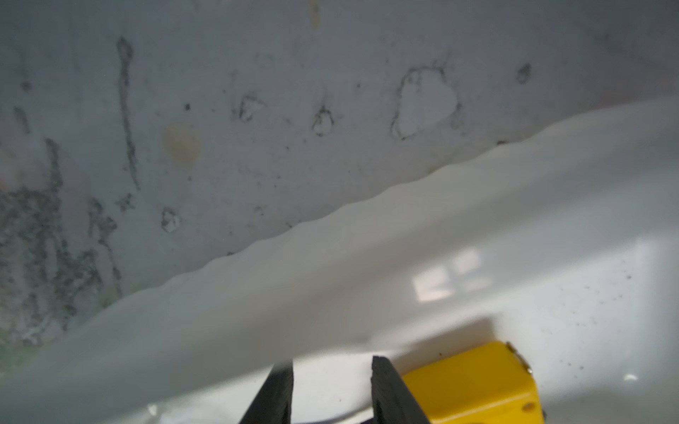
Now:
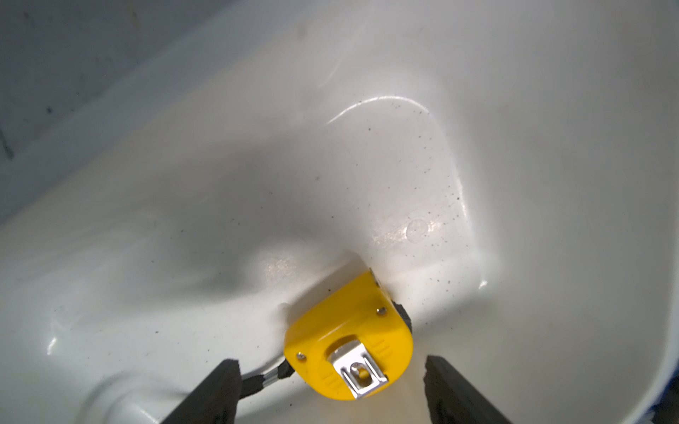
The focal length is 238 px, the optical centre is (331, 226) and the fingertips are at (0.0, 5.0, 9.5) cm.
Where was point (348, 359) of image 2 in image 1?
out of view
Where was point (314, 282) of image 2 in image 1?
[422, 341]
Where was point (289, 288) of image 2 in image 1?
[393, 345]
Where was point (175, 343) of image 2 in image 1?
[251, 381]
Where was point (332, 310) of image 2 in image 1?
[449, 382]
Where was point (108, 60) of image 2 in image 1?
[269, 57]
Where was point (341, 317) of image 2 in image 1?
[468, 399]
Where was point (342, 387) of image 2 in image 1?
out of view
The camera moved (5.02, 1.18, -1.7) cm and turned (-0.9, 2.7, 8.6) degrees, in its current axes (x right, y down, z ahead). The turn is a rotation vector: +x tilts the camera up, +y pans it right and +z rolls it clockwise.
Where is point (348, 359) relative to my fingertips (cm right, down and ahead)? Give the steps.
In image 1: out of view, so can't triangulate
Depth ≈ 11.0 cm
Right of the camera ≈ 0.8 cm
Down from the camera ≈ 5.7 cm
Offset = (right, down, depth) - fingertips = (0.8, 5.7, 11.0) - (0.0, 5.0, 9.5) = (0.8, 0.7, 1.5) cm
Would closing now pinch that exact spot? maybe
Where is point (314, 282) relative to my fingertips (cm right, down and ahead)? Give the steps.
In image 1: (422, 341)
Lens distortion: small
With the camera's turn undone = (422, 341) rotated by (0.9, -2.7, -8.6) degrees = (424, 321)
Disparity in x = 424 - 314 = 110 px
Pixels from centre = 424 - 331 = 93 px
Depth = (focal length * move right - pixels from centre * move ahead) / disparity = (238 * 5.02 - 93 * (-1.7)) / 110 = (1194.76 - (-158.1)) / 110 = 1352.86 / 110 = 12.3 cm
Right of the camera ≈ -0.9 cm
Down from the camera ≈ 2.7 cm
Offset = (right, down, depth) - fingertips = (-0.9, 2.7, 12.3) - (0.0, 5.0, 9.5) = (-0.9, -2.3, 2.8) cm
Would closing now pinch that exact spot? no
